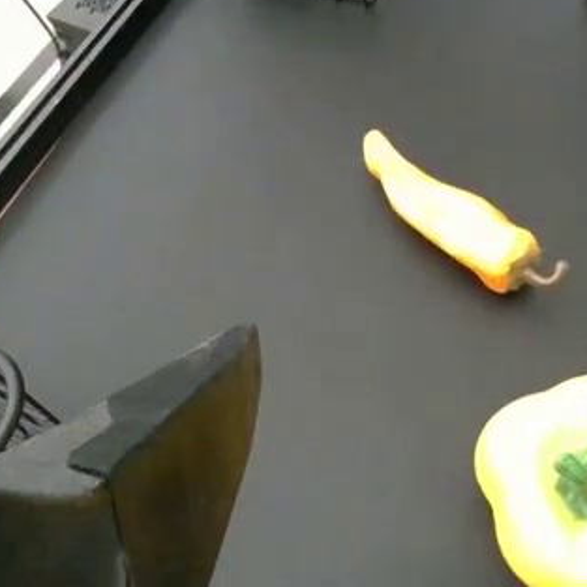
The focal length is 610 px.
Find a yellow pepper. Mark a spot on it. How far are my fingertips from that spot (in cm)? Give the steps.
Where the fingertips would meet: pixel (426, 361), depth ≈ 11.0 cm
Yellow pepper: pixel (443, 210), depth ≈ 32.2 cm
Ahead = object depth - fingertip depth = 32.2 - 11.0 = 21.2 cm
Right of the fingertips ≈ 2.8 cm
Down from the fingertips ≈ -4.3 cm
Distance = √(ahead² + right² + down²) = √(21.2² + 2.8² + (-4.3)²) = 21.8 cm
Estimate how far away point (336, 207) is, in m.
0.365
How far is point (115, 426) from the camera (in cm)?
6.9
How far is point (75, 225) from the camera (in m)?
0.378
